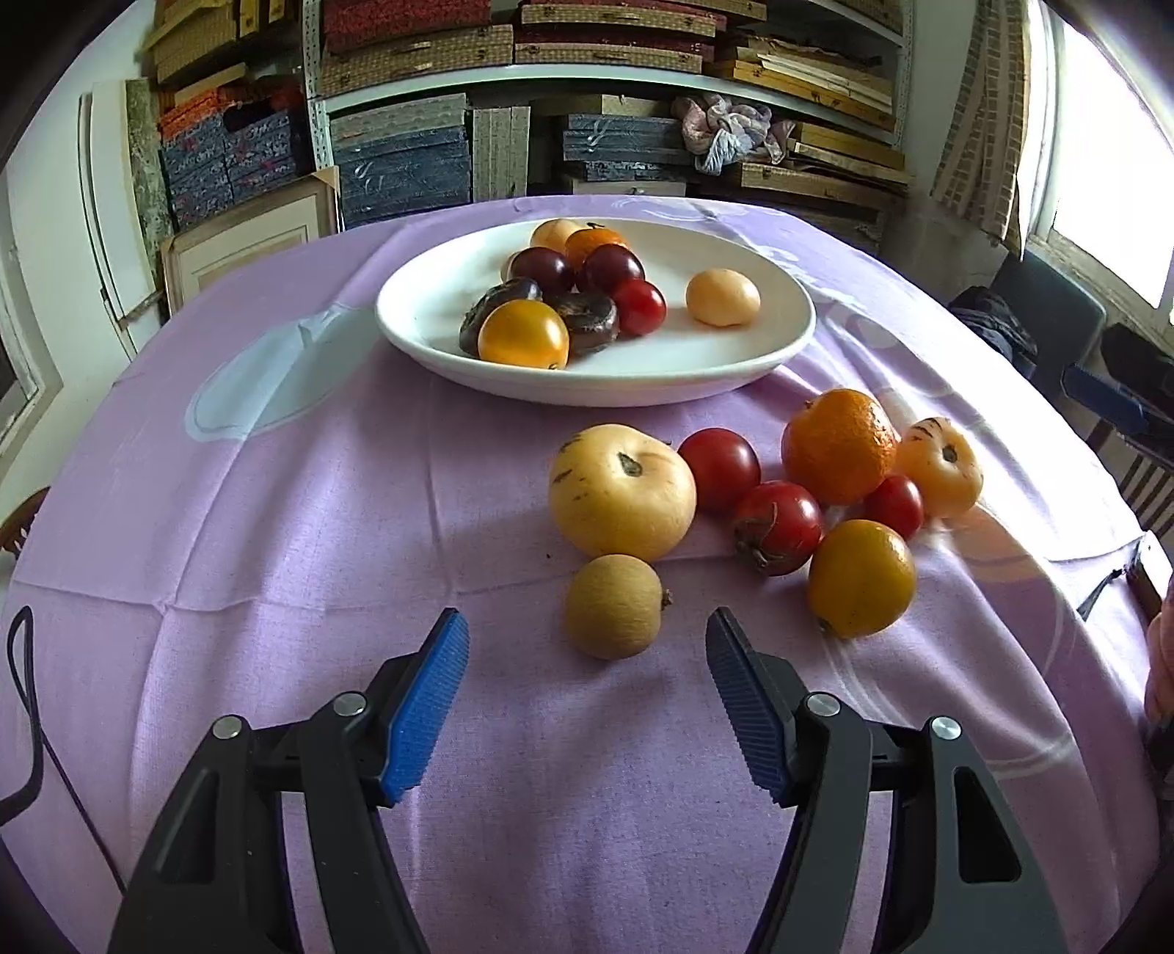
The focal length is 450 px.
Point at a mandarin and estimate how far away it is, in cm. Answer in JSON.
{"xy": [839, 447], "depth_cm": 14.4}
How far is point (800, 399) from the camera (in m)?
0.208
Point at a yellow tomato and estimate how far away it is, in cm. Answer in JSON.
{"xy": [523, 333], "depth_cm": 17.3}
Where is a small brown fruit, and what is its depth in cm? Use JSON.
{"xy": [615, 617], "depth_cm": 11.3}
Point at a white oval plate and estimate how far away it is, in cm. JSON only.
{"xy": [456, 366], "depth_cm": 16.7}
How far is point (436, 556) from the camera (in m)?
0.150
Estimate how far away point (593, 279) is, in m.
0.234
